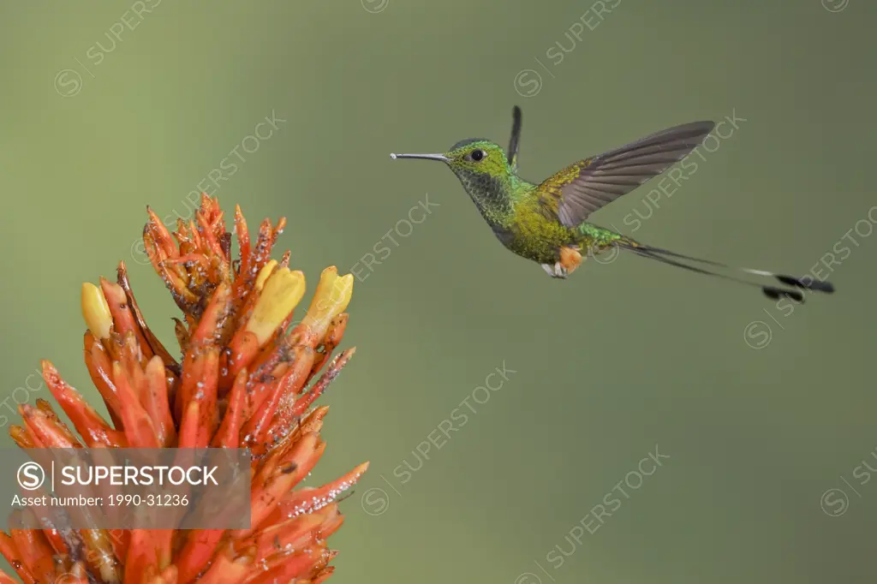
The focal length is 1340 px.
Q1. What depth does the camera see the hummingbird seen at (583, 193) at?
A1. about 32 centimeters

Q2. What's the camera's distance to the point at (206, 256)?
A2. about 26 centimeters

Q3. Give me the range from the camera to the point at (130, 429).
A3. about 25 centimeters

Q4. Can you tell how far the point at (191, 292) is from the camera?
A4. about 26 centimeters

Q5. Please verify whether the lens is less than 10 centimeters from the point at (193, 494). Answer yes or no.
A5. no

